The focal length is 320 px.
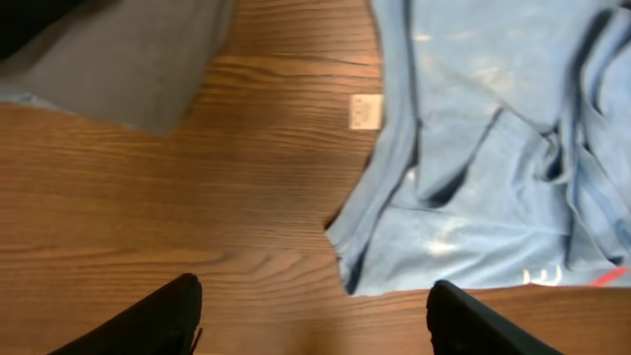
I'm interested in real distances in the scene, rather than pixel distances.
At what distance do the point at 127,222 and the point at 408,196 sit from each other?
0.778 feet

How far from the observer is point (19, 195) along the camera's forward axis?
0.875ft

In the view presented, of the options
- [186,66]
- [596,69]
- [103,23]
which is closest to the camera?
[103,23]

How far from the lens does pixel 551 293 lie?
29.7cm

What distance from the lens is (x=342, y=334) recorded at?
0.316 metres

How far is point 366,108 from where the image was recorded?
9.39 inches

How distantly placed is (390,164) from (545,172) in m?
0.119

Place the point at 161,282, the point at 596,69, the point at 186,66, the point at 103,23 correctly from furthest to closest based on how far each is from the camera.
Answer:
the point at 161,282 → the point at 596,69 → the point at 186,66 → the point at 103,23

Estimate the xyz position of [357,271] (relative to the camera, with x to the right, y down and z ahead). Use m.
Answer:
(0.035, 0.080, 0.275)

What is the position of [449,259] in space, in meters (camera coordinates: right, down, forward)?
(0.116, 0.071, 0.279)

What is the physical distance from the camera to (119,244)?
281 millimetres

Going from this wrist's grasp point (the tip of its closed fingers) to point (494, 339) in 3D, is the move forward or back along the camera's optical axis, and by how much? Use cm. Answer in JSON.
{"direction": "back", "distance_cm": 3.3}

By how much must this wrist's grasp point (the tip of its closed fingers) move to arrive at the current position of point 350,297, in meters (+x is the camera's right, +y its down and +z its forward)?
(0.032, 0.078, 0.204)

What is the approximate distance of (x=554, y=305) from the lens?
0.989 ft

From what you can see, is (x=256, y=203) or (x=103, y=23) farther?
(x=256, y=203)

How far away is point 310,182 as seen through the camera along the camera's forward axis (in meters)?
0.260

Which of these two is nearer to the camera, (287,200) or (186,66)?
(186,66)

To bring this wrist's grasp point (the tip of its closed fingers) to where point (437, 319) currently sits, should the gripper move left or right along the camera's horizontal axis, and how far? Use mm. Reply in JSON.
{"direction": "right", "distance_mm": 35}

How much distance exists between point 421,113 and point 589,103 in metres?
0.121

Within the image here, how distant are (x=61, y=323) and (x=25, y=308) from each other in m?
0.036

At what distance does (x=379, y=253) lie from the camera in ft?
0.875

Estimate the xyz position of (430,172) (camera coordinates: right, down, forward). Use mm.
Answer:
(85, -5, 239)

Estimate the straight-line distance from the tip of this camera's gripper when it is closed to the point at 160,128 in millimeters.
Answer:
143

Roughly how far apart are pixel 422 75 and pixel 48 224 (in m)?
0.331

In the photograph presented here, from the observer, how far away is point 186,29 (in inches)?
6.47

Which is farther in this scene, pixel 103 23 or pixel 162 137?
pixel 162 137

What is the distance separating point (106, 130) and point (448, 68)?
0.848ft
